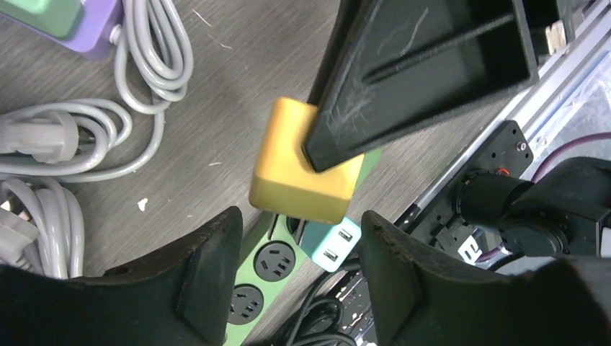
Measured from the camera, the spot at (274, 159) is twelve centimetres away.
From the lens, the spot at (461, 19) is about ten centimetres away.
The depth of the spot at (352, 33) is ten centimetres.
The spot at (355, 89) lies at roughly eleven centimetres from the camera.
The actual distance between the spot at (274, 159) and the spot at (461, 19) is close to eight centimetres.
In camera coordinates, the spot at (295, 209) has a depth of twelve centimetres.
